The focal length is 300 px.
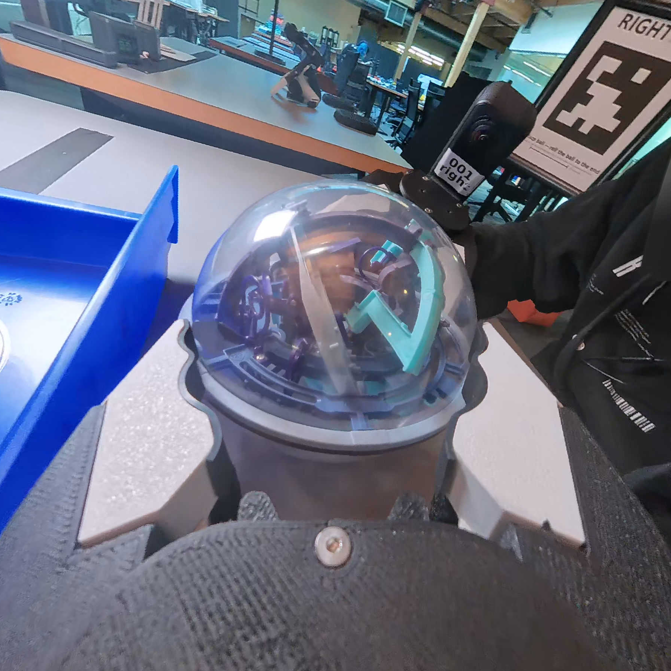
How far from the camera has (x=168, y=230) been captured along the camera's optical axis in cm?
24.9

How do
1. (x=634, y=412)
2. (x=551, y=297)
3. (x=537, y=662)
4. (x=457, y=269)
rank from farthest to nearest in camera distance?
(x=551, y=297), (x=634, y=412), (x=457, y=269), (x=537, y=662)

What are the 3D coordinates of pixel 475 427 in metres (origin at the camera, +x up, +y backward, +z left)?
(-0.023, -0.076, -0.036)

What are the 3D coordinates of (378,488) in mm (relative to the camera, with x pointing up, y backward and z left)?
(-103, -200, -29)

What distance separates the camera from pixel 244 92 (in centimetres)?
78.3

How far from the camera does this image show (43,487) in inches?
2.44

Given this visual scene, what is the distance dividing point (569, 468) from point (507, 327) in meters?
2.299

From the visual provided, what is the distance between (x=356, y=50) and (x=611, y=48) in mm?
2948

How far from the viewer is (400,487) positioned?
0.204m

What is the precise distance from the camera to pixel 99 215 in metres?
0.247

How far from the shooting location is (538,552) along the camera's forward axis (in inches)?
2.07

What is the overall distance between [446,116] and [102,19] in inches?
42.20

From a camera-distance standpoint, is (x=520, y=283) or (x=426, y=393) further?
(x=520, y=283)

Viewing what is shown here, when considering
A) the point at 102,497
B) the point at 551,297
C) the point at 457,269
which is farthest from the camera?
the point at 551,297

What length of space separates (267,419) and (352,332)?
45 mm

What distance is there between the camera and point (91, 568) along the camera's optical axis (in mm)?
50

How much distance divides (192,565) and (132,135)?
0.691 meters

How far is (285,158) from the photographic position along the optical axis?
667 millimetres

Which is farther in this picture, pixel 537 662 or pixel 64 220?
pixel 64 220

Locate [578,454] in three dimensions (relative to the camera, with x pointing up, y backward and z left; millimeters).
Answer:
(-28, -69, -56)

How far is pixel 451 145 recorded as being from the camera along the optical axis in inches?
9.96

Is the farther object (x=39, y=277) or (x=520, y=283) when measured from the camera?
(x=520, y=283)

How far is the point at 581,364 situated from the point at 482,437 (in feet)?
1.097
